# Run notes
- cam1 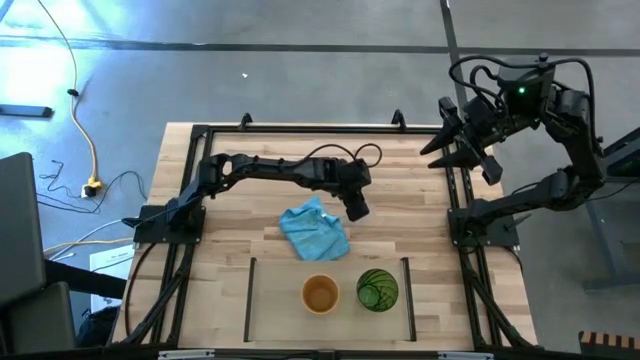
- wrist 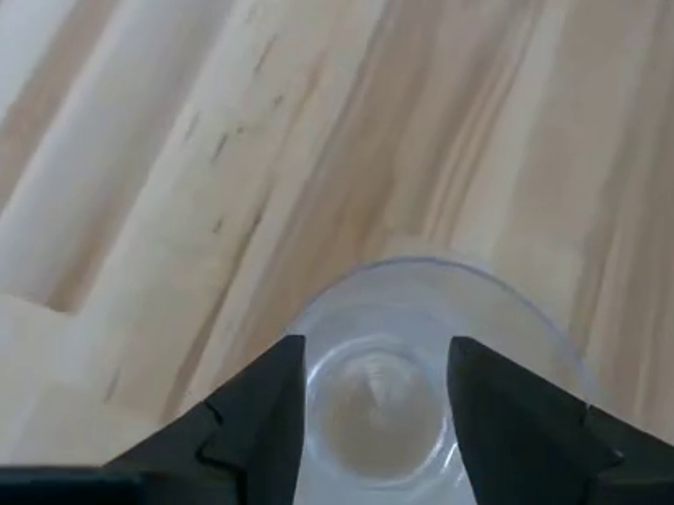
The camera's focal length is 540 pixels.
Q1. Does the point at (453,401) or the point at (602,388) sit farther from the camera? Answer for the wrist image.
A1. the point at (602,388)

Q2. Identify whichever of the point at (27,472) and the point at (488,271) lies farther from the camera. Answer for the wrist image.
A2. the point at (488,271)

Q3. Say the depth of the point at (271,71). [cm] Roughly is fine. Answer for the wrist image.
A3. 22 cm

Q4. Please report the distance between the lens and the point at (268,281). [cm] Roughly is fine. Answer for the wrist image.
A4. 20 cm

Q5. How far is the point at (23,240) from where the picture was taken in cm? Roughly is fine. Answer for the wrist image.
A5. 19 cm

